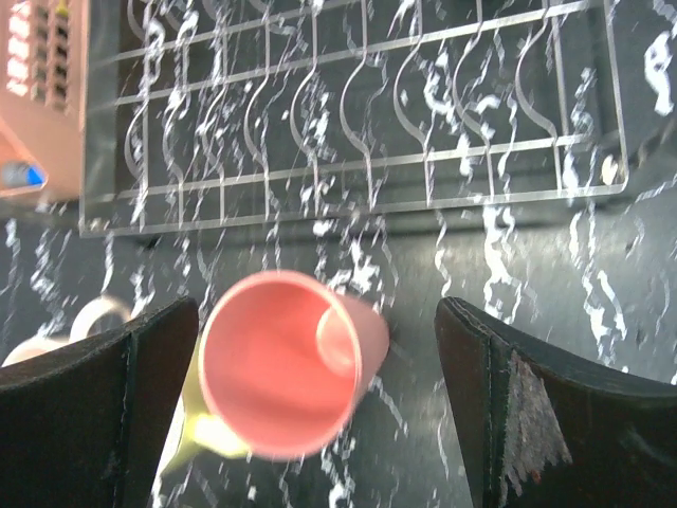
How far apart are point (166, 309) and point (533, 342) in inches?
3.98

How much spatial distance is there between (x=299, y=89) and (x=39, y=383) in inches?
12.95

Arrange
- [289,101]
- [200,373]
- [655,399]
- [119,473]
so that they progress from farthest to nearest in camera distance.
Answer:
1. [289,101]
2. [200,373]
3. [119,473]
4. [655,399]

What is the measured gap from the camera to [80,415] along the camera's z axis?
0.078 m

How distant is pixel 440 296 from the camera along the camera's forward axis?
11.95 inches

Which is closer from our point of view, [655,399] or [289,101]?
[655,399]

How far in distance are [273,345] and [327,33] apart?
26.2 cm

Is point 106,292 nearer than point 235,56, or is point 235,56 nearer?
point 235,56

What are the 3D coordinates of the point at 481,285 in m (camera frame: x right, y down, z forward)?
(0.101, 0.019, 0.295)

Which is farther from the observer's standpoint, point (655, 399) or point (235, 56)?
point (235, 56)

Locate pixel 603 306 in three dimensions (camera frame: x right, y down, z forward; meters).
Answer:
(0.173, 0.032, 0.270)

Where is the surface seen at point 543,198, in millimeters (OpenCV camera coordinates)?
(141, -41, 287)

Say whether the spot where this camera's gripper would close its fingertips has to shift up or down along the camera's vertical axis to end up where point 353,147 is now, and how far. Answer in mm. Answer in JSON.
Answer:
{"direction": "up", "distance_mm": 105}

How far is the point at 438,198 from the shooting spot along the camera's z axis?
31.0 centimetres

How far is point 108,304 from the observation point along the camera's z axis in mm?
316

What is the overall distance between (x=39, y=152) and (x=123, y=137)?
0.073 metres

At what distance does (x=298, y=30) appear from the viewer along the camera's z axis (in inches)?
14.15

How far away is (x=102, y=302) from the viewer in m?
0.314

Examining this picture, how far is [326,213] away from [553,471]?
0.278m

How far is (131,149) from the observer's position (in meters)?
0.407

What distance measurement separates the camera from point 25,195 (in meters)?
0.404

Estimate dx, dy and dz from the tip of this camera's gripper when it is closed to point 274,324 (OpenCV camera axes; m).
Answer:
(-0.033, 0.026, 0.118)

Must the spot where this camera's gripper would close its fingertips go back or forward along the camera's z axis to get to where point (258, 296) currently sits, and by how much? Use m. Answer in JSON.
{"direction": "forward", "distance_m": 0.081}

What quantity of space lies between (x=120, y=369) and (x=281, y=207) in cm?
26.6

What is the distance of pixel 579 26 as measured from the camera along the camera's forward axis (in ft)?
0.946

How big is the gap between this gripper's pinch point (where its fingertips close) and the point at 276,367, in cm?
12.7

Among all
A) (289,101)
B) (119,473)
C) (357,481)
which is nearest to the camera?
(119,473)
